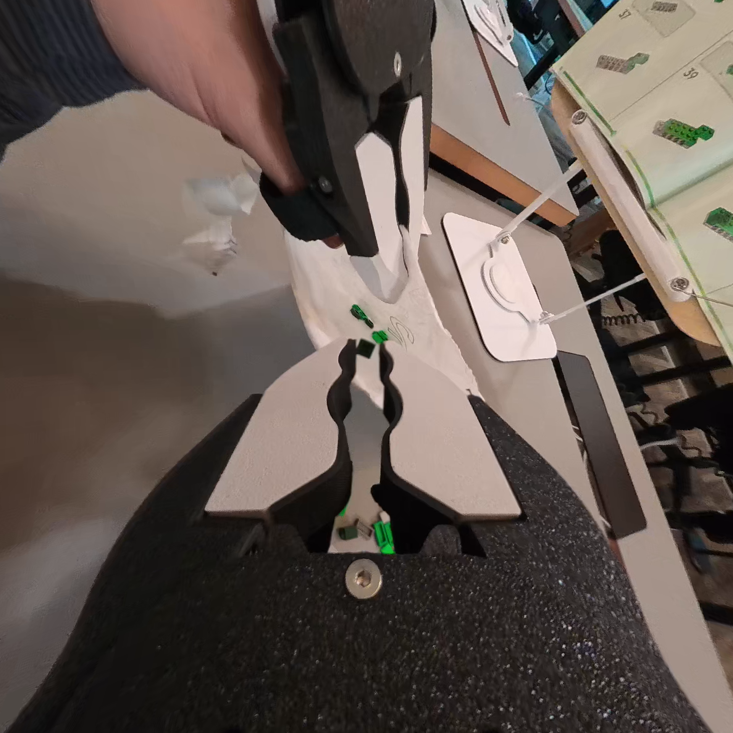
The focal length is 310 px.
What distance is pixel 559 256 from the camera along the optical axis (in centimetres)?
59.4

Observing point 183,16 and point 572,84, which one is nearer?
point 183,16

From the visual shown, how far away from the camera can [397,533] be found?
0.24 meters

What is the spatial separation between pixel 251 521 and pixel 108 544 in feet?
0.53

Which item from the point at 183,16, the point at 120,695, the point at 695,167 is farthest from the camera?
the point at 695,167

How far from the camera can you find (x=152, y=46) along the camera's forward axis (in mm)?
94

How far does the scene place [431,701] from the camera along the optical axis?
0.125 ft

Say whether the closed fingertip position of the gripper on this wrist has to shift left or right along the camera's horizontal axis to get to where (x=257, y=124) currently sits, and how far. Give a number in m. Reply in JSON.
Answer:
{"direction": "left", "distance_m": 0.037}

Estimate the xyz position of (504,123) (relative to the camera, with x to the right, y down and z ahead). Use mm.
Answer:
(250, -438, 555)

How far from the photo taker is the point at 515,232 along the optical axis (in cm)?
53.5

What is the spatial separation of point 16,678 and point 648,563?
59.0 centimetres

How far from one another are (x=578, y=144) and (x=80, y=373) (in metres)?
0.47

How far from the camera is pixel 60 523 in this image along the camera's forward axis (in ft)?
0.51

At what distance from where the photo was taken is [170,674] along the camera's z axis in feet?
0.13

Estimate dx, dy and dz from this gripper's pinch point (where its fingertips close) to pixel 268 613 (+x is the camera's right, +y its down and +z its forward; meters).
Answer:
(-0.015, 0.046, -0.098)

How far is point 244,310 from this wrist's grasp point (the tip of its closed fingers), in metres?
0.14

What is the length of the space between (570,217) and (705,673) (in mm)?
694

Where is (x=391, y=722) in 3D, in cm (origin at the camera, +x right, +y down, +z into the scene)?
(0.3, 4.3, 3.7)

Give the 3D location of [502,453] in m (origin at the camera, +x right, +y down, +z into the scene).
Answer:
(0.034, 0.021, 0.076)

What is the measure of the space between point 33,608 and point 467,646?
8.16 inches

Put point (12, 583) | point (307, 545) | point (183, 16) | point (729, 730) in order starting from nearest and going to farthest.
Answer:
point (183, 16) < point (12, 583) < point (307, 545) < point (729, 730)

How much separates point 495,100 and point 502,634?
2.575ft

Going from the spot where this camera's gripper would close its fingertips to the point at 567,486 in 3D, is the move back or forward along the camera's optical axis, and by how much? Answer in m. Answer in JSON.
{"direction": "back", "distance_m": 0.075}

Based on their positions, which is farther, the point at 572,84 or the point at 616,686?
the point at 572,84

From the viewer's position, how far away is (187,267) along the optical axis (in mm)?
229

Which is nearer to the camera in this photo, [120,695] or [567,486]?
[120,695]

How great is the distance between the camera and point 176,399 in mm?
198
